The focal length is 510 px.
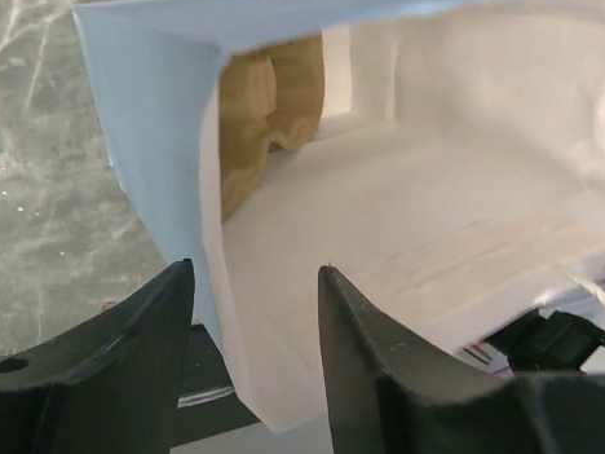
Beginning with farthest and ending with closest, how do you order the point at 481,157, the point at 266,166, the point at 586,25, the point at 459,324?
the point at 266,166 → the point at 481,157 → the point at 586,25 → the point at 459,324

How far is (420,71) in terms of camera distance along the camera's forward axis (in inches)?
13.72

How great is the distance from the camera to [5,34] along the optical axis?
0.972 feet

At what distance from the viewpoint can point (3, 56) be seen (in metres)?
0.30

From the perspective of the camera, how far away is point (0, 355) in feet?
1.21

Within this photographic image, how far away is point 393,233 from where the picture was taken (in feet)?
0.85

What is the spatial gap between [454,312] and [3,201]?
0.30 m

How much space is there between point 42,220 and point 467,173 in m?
0.29

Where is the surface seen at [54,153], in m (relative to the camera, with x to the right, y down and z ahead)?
(-0.170, -0.051, 0.336)

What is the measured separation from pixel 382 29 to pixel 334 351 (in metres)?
0.31

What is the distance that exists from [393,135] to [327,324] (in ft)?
0.87

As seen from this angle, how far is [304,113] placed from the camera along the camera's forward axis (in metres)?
0.35

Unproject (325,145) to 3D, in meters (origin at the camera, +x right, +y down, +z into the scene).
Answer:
(0.016, -0.059, 0.364)

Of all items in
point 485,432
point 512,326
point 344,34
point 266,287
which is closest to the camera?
point 485,432

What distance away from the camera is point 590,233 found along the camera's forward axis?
0.24 m

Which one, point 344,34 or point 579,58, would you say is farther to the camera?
point 344,34

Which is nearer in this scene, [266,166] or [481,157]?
[481,157]

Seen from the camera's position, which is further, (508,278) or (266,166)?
(266,166)

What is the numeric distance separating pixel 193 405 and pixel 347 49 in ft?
1.13

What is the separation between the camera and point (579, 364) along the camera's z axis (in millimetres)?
515

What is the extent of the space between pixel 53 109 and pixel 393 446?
0.34 m

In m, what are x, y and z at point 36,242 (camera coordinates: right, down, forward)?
(-0.191, 0.011, 0.352)

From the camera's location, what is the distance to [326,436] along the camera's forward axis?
0.59 m
